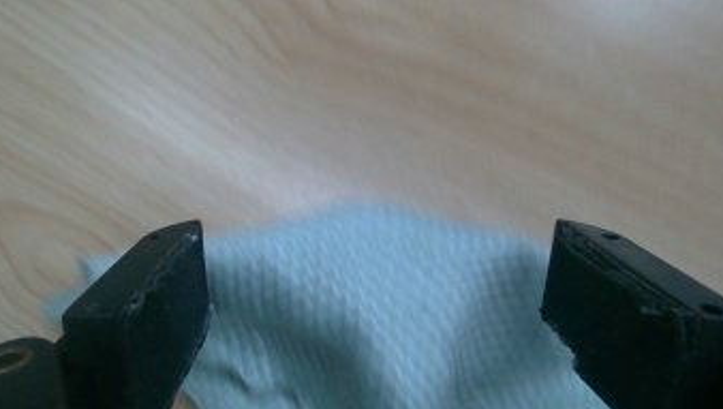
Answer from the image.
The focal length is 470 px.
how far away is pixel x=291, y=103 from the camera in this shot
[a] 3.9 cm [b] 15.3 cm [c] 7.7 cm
[b] 15.3 cm
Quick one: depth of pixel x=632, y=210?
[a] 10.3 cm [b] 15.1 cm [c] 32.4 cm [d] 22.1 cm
[b] 15.1 cm
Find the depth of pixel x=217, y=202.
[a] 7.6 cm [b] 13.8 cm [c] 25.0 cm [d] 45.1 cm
[b] 13.8 cm
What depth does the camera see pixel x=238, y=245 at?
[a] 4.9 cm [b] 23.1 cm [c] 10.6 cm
[c] 10.6 cm
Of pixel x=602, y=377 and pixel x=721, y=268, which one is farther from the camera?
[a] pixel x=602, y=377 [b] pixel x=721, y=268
[b] pixel x=721, y=268
